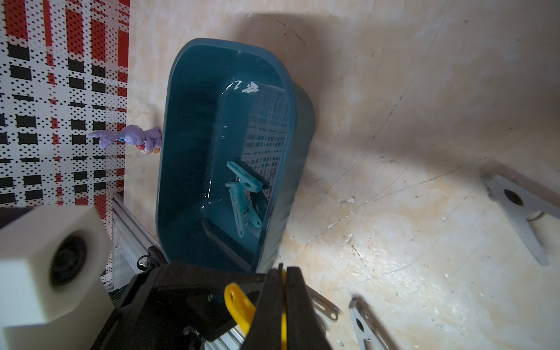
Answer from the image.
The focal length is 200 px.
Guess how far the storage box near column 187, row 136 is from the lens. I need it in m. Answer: about 0.244 m
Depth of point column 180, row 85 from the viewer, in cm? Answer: about 21.4 cm
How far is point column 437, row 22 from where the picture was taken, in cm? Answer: about 13.8 cm
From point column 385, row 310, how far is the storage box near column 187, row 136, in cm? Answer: about 27.1 cm
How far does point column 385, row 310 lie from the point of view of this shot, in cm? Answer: about 17.6 cm
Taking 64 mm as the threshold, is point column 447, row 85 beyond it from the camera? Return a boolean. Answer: true
